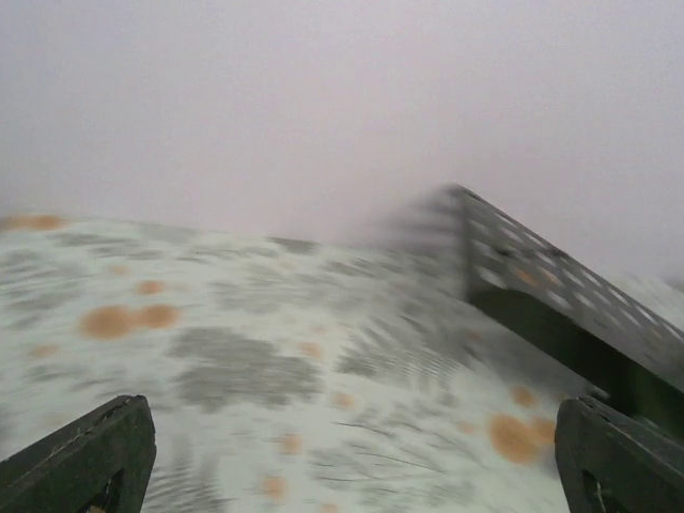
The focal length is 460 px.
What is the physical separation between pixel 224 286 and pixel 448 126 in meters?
0.290

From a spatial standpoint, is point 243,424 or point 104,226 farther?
point 104,226

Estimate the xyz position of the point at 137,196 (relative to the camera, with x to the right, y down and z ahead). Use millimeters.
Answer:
(-219, -65, 495)

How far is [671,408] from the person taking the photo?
1.109 ft

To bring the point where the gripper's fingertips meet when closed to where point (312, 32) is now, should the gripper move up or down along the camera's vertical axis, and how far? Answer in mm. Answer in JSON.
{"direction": "up", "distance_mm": 238}

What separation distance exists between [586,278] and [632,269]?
292 millimetres

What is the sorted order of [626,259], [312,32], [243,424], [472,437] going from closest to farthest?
[243,424], [472,437], [312,32], [626,259]

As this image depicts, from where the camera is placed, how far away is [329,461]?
1.134 ft

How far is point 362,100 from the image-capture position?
1.532 ft

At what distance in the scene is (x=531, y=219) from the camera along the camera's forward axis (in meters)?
0.598

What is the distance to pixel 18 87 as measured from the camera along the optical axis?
41.2 cm

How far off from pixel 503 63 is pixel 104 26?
374mm

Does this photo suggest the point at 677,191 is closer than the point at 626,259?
Yes

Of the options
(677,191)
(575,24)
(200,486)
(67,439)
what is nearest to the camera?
(67,439)

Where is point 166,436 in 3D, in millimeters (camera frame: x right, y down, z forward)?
(-126, 128, 330)

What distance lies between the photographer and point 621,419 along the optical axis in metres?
0.078

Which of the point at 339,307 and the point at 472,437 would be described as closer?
the point at 472,437

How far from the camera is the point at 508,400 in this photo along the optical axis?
43.6 cm

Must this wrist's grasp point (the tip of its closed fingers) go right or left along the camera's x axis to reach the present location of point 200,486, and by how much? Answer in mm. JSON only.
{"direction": "left", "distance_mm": 98}

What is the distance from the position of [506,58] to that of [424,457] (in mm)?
385

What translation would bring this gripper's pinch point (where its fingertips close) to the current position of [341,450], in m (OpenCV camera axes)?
(-0.003, 0.114, 0.259)

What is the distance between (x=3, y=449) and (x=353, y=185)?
384 mm

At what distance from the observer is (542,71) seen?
1.557 feet

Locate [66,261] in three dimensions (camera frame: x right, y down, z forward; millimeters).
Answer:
(-263, 5, 442)

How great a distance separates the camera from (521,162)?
0.541m

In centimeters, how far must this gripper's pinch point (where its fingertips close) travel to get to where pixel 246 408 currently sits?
29.2

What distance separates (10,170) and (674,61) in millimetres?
701
